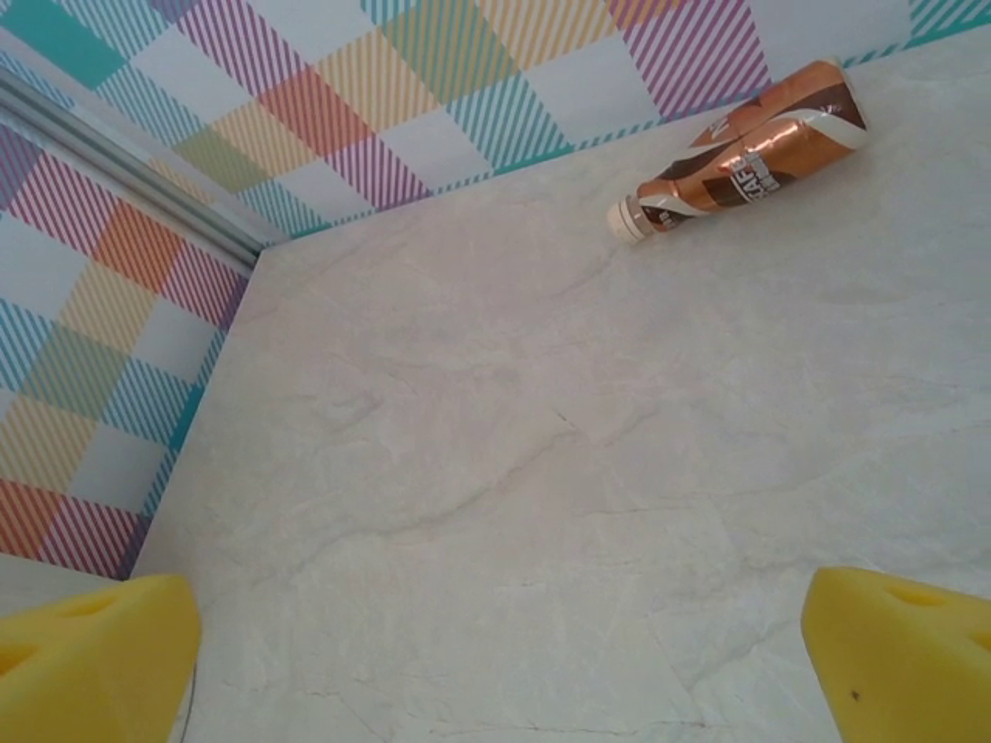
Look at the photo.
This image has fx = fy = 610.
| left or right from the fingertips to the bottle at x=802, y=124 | Right. |
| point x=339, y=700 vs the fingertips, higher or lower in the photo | Lower. |
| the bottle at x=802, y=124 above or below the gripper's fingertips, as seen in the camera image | Above. |
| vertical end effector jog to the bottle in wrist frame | Up 4.8 cm. |
